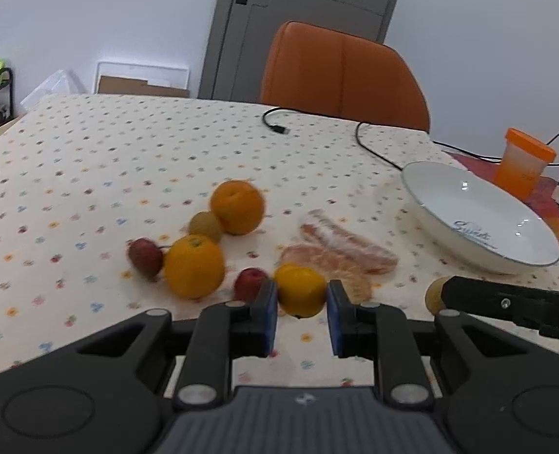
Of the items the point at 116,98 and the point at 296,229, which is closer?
the point at 296,229

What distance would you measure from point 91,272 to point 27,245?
2.27 inches

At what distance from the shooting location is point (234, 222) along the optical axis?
265mm

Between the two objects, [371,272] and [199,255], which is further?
[371,272]

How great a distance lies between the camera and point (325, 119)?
60.1 centimetres

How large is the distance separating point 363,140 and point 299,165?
19.8 cm

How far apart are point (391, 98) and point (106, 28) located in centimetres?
133.3

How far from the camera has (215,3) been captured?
4.613 feet

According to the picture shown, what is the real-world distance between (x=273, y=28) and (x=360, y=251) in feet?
5.177

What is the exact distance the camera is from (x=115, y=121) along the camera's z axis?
1.334 feet

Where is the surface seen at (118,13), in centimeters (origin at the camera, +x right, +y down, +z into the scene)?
(-75.3, -94.4, 131.4)

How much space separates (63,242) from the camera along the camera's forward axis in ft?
0.727

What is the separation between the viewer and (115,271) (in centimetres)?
21.6

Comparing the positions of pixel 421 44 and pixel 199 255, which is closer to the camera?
pixel 199 255

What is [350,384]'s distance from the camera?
0.183 m

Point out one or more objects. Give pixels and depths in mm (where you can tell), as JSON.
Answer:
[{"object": "white plate", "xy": [479, 214], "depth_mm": 401}, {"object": "orange chair", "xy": [342, 72], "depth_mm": 766}, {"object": "dotted cloth", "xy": [89, 170], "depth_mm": 303}, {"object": "brownish-green fruit", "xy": [204, 224], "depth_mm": 248}, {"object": "orange-lidded cup", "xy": [523, 165], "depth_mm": 492}, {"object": "black cable", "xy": [356, 136]}]

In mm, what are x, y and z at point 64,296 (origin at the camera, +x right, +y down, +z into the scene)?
(-129, 43, 186)

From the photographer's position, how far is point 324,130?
54.1 centimetres
